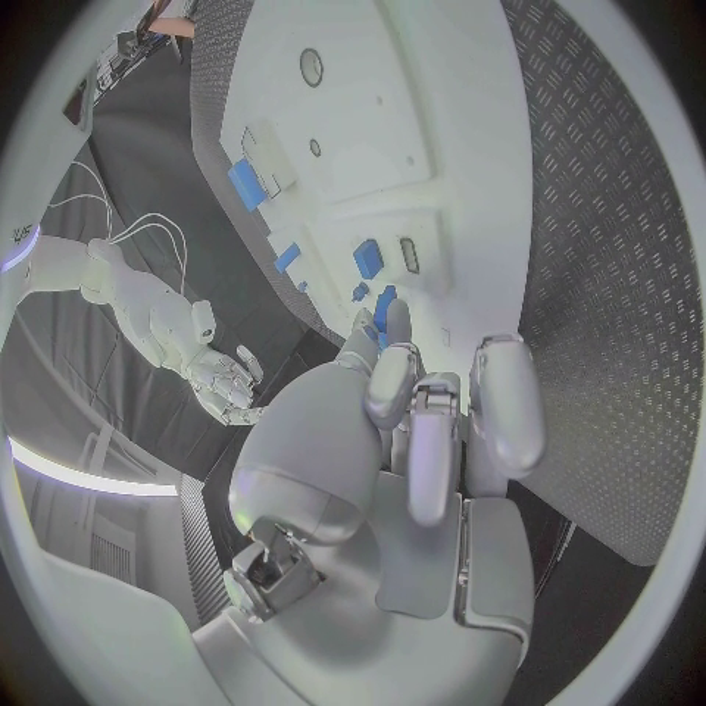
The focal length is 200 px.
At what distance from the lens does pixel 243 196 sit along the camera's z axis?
218 millimetres

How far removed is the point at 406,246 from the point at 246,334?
1.188 m

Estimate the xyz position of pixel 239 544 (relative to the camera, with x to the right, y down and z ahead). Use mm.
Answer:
(-675, 880, 840)

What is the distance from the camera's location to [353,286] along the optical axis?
0.806ft

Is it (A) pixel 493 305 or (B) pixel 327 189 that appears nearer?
(A) pixel 493 305

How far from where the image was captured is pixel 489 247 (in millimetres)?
94

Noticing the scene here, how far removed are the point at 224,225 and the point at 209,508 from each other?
1.491 metres

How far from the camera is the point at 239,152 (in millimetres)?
204

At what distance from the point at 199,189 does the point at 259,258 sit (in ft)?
1.943

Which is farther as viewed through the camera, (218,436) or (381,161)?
(218,436)

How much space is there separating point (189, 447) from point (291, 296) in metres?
1.218

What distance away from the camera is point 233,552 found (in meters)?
0.835

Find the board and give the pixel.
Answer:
(368, 119)

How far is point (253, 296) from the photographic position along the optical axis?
104.5 cm

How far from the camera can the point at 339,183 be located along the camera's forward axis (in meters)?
0.132

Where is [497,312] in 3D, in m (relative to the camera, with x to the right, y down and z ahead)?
(0.098, -0.024, 0.116)

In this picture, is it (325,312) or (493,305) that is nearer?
(493,305)

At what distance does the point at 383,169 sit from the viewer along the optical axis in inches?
3.95
